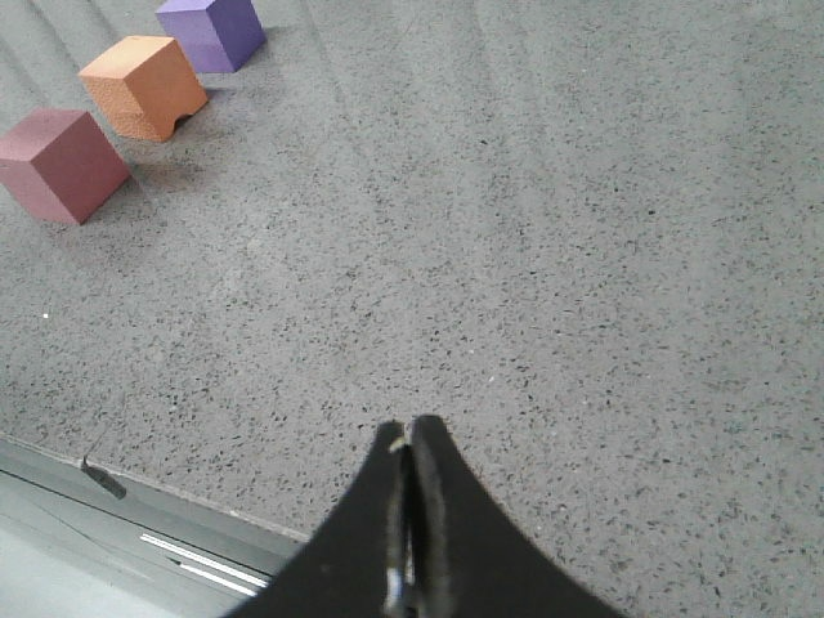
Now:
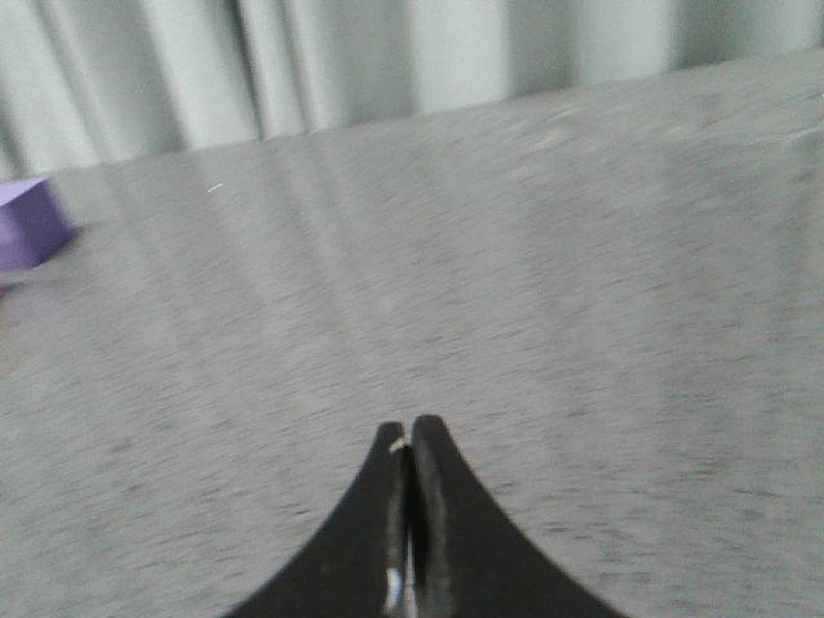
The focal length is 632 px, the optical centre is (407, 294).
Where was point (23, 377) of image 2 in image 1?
[242, 192]
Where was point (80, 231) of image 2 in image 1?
[273, 32]
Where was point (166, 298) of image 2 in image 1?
[362, 126]
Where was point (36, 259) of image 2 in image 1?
[237, 63]
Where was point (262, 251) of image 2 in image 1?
[453, 84]
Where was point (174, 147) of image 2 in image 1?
out of view
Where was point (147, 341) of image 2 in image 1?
[349, 172]
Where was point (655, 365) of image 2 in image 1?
out of view
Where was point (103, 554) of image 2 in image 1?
[336, 369]
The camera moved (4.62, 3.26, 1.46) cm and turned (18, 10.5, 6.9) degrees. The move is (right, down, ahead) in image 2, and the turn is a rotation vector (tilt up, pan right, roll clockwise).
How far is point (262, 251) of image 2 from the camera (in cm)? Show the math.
Same point in image 1: (453, 84)
Lens distortion: small
Without the rotation = (453, 84) rotated by (-18, -10.5, -6.9) degrees = (324, 292)
Disparity in x = 324 - 262 = 62 px
Pixels from centre = 324 - 407 = -83 px
Depth = (focal length * move right - pixels from centre * move ahead) / disparity = (632 * 4.62 - (-83) * 1.46) / 62 = (2919.84 - (-121.18)) / 62 = 3041.02 / 62 = 49.0 cm
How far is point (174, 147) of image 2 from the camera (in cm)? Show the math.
Same point in image 1: out of view, so can't triangulate
Depth by eye: about 81.0 cm
